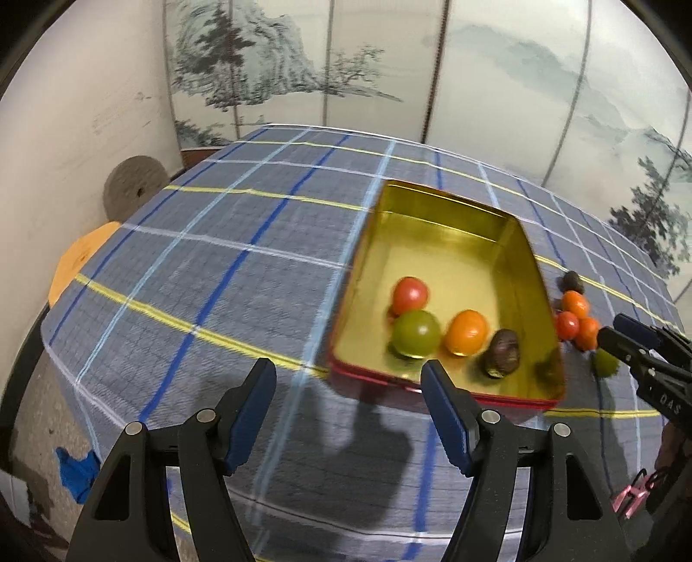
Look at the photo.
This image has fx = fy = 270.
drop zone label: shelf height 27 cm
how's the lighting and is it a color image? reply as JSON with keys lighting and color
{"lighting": "bright", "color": true}
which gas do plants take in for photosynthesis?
Carbon dioxide
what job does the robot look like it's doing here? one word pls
Sorting
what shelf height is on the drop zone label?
The label gives a shelf height of 27 cm.
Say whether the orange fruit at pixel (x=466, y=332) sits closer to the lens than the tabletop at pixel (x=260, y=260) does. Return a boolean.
true
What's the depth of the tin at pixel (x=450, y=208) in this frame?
11.6 inches
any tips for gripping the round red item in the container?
Grip gently, avoid squeezing
